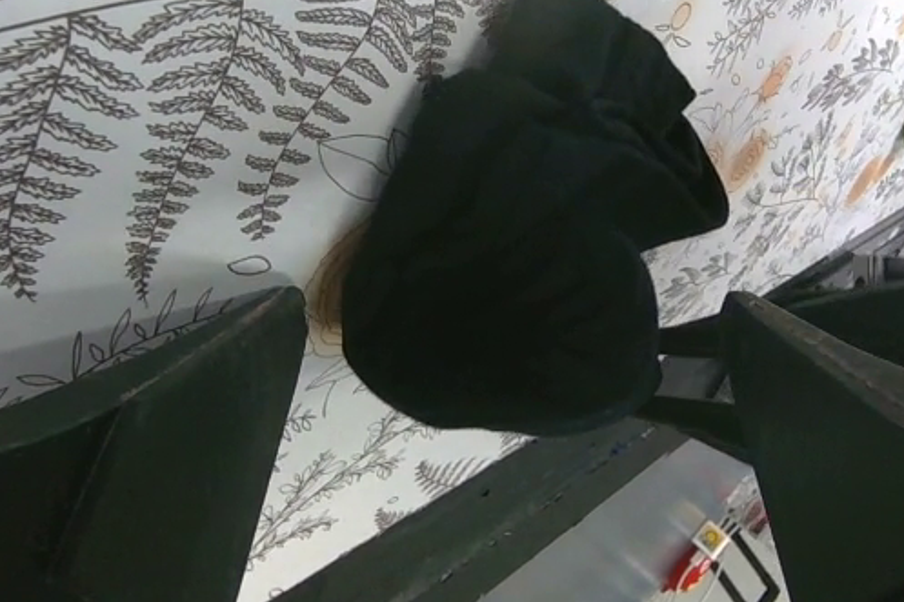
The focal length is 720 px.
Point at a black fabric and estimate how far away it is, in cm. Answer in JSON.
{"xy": [501, 304], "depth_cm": 15.3}
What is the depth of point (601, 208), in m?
0.154
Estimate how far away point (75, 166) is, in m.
0.105
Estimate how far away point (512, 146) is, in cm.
14.4
